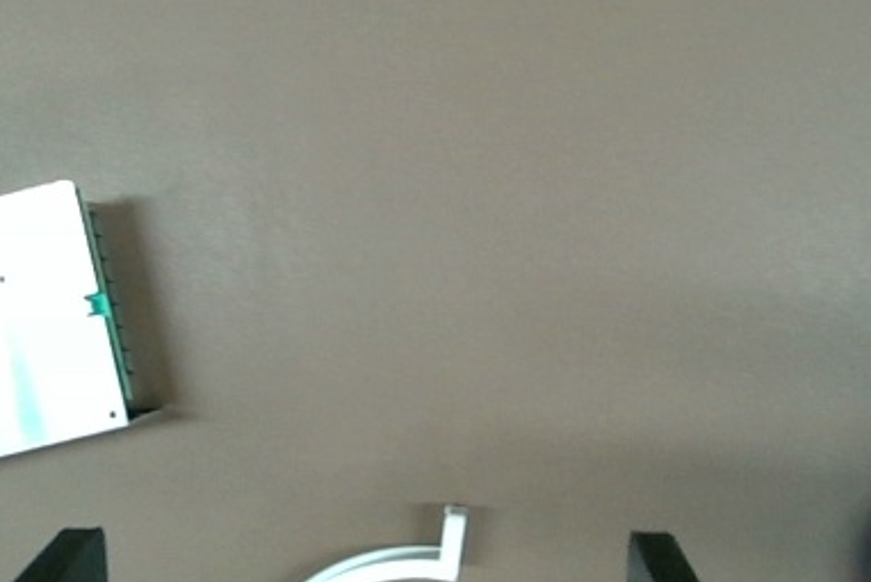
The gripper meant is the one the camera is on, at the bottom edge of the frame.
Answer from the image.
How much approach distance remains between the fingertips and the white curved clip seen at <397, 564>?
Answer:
0.175m or so.
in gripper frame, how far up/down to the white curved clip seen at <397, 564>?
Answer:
You'd move 0.079m down.
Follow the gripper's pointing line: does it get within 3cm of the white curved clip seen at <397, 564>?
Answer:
No
